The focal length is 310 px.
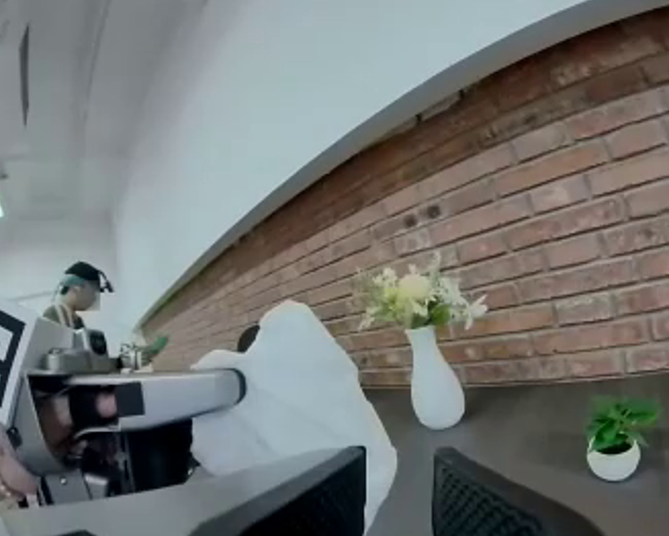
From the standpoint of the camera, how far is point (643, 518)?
0.15 metres

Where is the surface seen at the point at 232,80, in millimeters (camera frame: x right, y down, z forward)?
(-428, -739, 1160)

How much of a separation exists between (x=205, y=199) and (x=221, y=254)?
34.0 centimetres

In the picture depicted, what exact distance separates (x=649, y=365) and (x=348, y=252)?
0.82m

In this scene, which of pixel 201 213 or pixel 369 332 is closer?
pixel 369 332

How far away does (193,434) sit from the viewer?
7.40 inches

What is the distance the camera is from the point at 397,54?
1.974 ft

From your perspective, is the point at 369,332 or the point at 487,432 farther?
the point at 369,332

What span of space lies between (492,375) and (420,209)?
44.4cm

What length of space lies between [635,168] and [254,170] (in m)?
1.06

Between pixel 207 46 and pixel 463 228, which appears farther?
pixel 207 46

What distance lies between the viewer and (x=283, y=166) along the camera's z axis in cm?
93.9

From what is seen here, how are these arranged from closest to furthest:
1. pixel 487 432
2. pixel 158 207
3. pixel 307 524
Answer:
pixel 307 524 < pixel 487 432 < pixel 158 207

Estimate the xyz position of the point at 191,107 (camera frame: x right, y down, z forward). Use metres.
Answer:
(-0.750, -0.812, 1.496)

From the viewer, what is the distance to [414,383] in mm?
564

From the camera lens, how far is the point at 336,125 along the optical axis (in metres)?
0.76

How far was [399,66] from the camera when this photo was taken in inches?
23.72

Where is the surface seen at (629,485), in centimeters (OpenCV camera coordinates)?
(31.3, 24.2, 19.3)

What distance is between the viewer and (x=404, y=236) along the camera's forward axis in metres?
0.79

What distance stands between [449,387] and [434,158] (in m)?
0.53

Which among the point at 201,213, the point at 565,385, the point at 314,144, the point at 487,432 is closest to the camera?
the point at 487,432

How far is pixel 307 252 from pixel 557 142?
0.82m

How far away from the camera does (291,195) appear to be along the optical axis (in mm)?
1053
